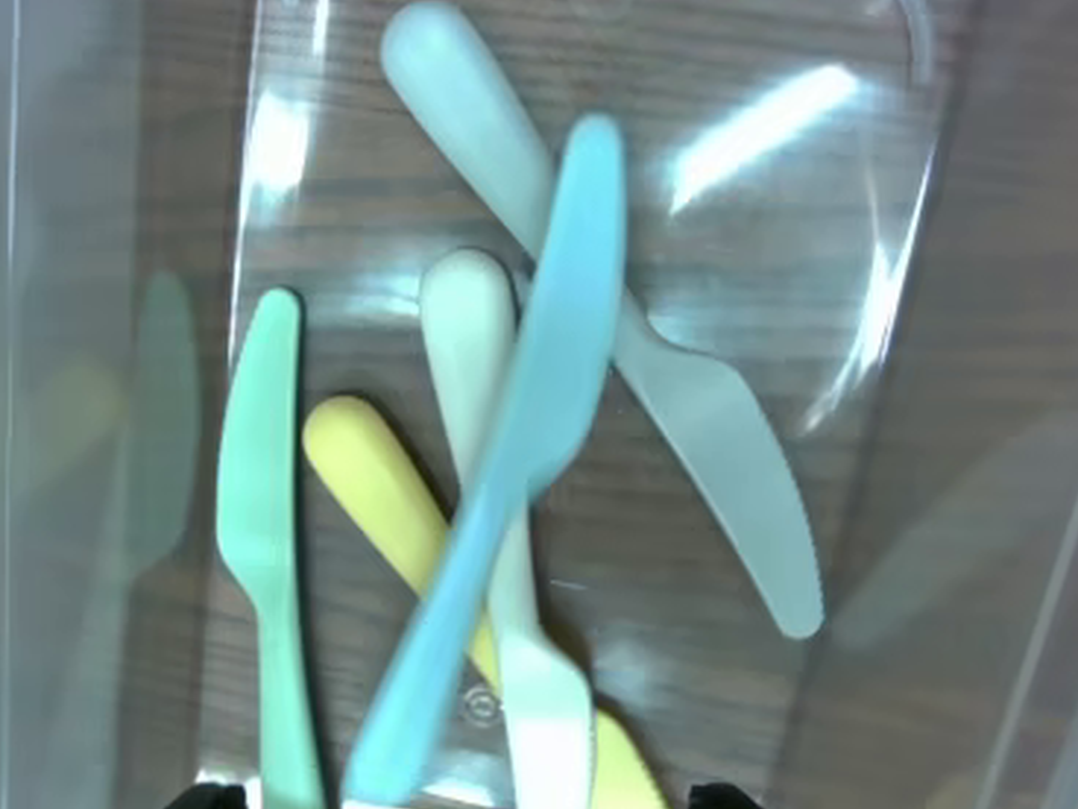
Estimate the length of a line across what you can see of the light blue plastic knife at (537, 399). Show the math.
True size ~ 18.1 cm
Endpoints: (396, 803), (623, 156)
Size in the image = sqrt((623 - 396)**2 + (803 - 156)**2) = 686 px
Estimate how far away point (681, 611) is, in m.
0.24
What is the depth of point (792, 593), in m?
0.23
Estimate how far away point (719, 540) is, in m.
0.24
